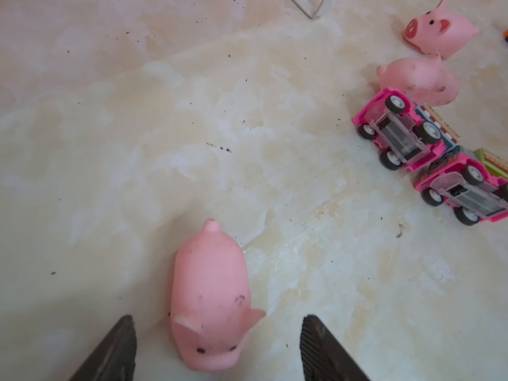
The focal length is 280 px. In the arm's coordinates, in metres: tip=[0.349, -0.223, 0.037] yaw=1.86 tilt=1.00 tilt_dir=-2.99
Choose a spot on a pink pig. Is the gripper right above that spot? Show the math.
Pink pig: at (213, 316)
Where the gripper would land: (220, 327)
Error right in the picture ≈ -0.002 m
Error up in the picture ≈ 0.003 m
Picture right, in the arm's axes = (cos(yaw), sin(yaw)) = (cos(1.86), sin(1.86)) = (-0.285, 0.958)
Picture up, in the arm's axes = (-sin(yaw), cos(yaw)) = (-0.958, -0.285)
Move = error right × picture right + error up × picture up = -0.002 × (-0.285, 0.958) + 0.003 × (-0.958, -0.285) = (-0.002, -0.003) m
New position = tip + move = (0.349, -0.223) + (-0.002, -0.003) = (0.347, -0.226) m
Length of the move = √((-0.002)² + (-0.003)²) = 0.004 m
Lined up (within 0.02 m)? 0.004 < 0.02, so yes
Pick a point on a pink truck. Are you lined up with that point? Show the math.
Pink truck: at (390, 124)
Where the gripper would land: (220, 327)
Error right in the picture ≈ 0.105 m
Error up in the picture ≈ 0.100 m
Picture right, in the arm's axes = (cos(yaw), sin(yaw)) = (cos(1.86), sin(1.86)) = (-0.285, 0.958)
Picture up, in the arm's axes = (-sin(yaw), cos(yaw)) = (-0.958, -0.285)
Move = error right × picture right + error up × picture up = 0.105 × (-0.285, 0.958) + 0.100 × (-0.958, -0.285) = (-0.126, 0.072) m
New position = tip + move = (0.349, -0.223) + (-0.126, 0.072) = (0.223, -0.151) m
Length of the move = √((-0.126)² + 0.072²) = 0.145 m
Lined up (within 0.02 m)? 0.145 ≥ 0.02, so no
